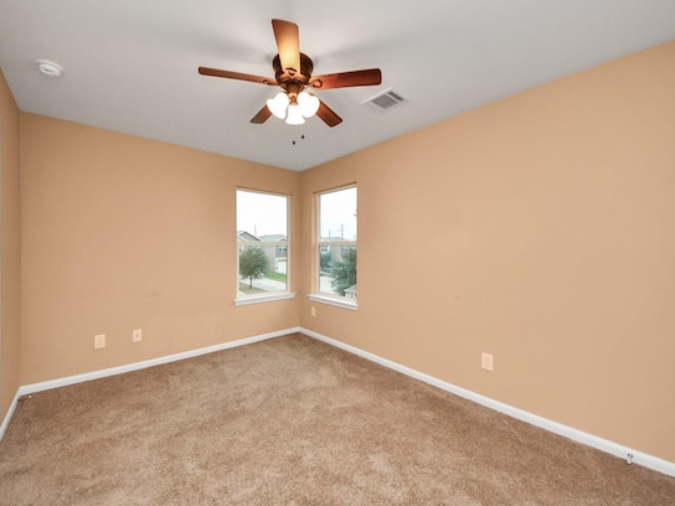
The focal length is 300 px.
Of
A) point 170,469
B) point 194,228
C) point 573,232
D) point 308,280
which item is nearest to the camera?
point 170,469

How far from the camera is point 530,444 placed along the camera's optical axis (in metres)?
2.07

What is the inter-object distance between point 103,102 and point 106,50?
2.48 feet

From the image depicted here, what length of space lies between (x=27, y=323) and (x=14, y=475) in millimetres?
1374

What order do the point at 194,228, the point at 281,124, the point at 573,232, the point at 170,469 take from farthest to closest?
1. the point at 194,228
2. the point at 281,124
3. the point at 573,232
4. the point at 170,469

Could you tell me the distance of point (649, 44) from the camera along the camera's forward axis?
183cm

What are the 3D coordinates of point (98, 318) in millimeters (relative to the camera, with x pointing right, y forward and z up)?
(-2340, 2781, -635)

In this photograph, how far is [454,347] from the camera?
109 inches

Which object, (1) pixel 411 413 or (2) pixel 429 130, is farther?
(2) pixel 429 130

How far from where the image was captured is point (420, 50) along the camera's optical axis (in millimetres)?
1820

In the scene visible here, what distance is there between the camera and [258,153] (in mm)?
3571

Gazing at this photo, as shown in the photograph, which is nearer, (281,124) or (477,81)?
(477,81)

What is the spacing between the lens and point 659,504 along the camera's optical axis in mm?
1654

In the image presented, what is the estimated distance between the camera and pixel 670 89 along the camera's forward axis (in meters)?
1.82

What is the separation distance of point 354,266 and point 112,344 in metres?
2.74

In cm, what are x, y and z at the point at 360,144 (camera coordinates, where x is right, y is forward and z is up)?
(24, 337, 122)

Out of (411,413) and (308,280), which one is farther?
(308,280)

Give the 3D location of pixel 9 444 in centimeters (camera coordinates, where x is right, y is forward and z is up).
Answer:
(-213, 181, -124)

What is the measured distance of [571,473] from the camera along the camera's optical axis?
1835 mm

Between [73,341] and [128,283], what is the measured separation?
2.20 feet

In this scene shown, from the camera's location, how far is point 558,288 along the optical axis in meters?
2.21

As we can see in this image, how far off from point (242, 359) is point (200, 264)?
47.6 inches

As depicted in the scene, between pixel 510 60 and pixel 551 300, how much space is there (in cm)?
164
